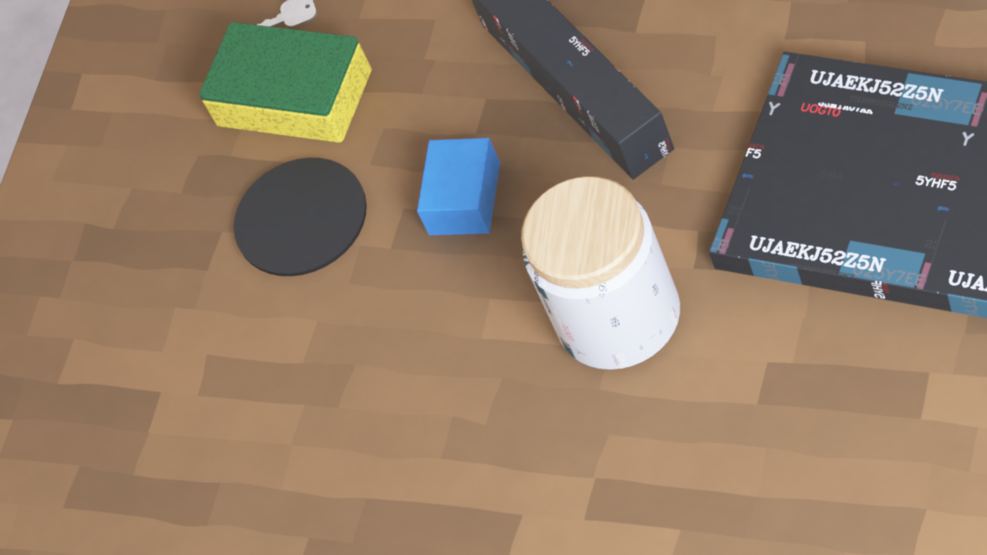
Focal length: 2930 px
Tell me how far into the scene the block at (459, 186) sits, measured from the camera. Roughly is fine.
2.0m
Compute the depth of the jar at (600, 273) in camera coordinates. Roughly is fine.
1.9m
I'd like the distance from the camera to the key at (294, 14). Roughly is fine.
2.2m
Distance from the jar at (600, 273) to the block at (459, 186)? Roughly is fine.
0.2m
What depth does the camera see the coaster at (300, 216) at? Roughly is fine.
2.1m
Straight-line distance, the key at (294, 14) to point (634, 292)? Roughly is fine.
0.4m
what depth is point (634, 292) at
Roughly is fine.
1.9m
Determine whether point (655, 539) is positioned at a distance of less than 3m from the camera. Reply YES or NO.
YES
